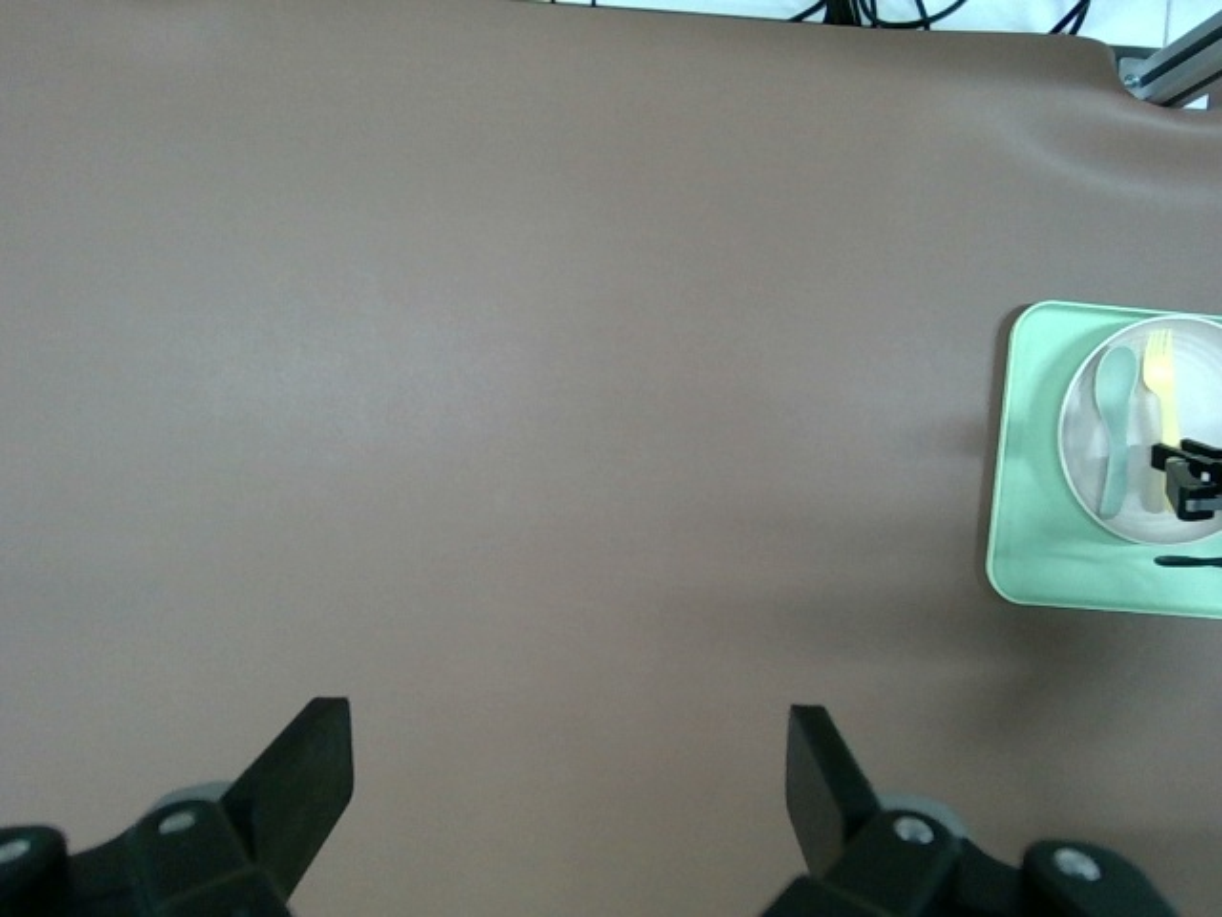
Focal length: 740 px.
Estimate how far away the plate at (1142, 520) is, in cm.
63.5
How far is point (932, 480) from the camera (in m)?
0.650
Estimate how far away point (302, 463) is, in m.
0.631
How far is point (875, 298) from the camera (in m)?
0.642
